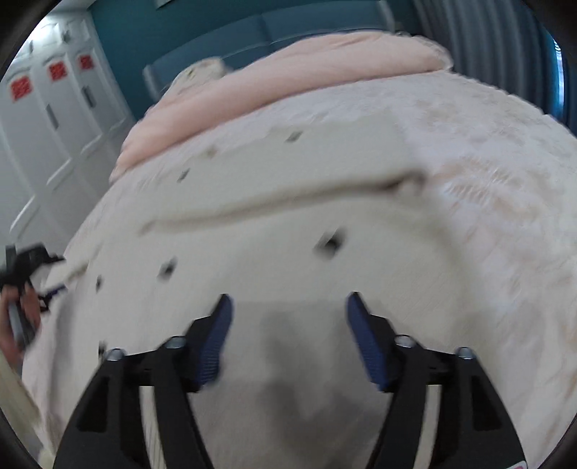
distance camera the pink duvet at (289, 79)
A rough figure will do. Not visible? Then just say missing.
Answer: 66 cm
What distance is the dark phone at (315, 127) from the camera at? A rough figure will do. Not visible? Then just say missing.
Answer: missing
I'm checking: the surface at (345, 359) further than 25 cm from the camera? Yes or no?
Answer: no
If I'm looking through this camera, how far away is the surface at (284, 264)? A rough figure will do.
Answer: 17 cm
